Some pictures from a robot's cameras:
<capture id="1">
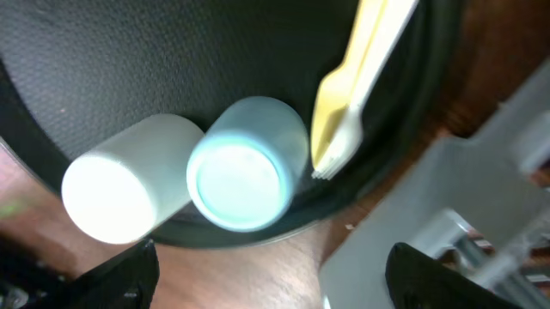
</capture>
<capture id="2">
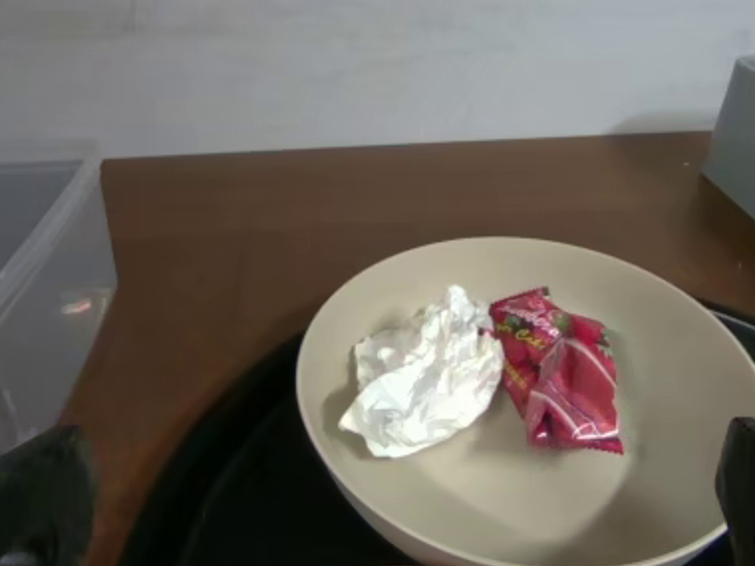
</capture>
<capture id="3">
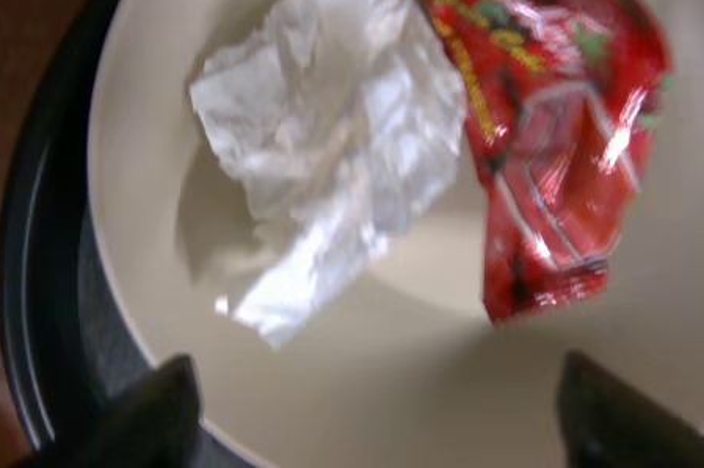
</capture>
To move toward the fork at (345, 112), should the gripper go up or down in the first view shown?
up
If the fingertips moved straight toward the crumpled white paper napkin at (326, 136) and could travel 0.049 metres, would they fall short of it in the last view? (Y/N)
Y
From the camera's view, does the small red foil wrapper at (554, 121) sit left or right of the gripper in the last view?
right
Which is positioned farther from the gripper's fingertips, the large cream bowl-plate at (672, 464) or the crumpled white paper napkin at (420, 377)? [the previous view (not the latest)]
large cream bowl-plate
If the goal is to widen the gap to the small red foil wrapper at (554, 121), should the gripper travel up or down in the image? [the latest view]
down
